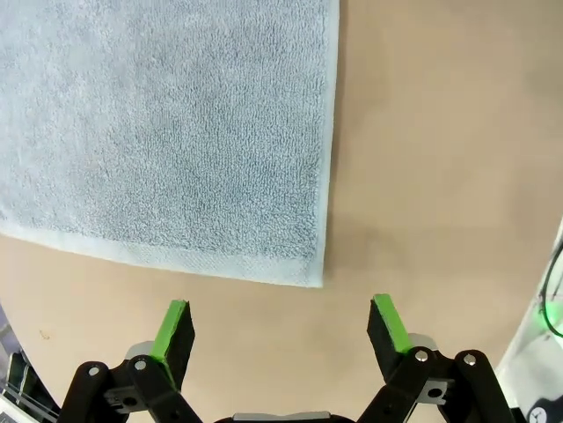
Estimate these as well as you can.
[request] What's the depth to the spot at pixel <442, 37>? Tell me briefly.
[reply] 13.6 centimetres from the camera.
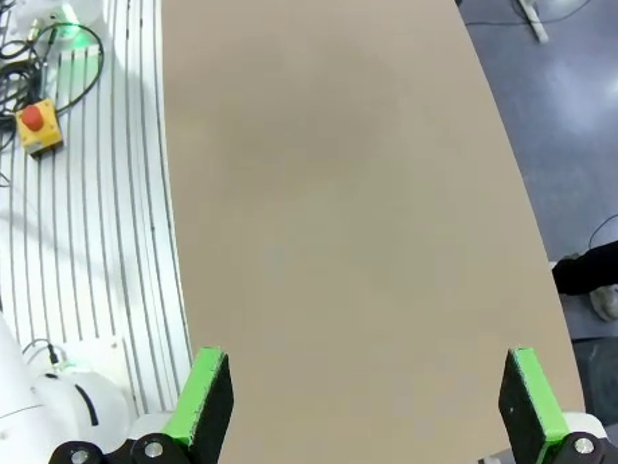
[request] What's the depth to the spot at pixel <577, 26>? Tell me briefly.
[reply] 235.1 centimetres from the camera.
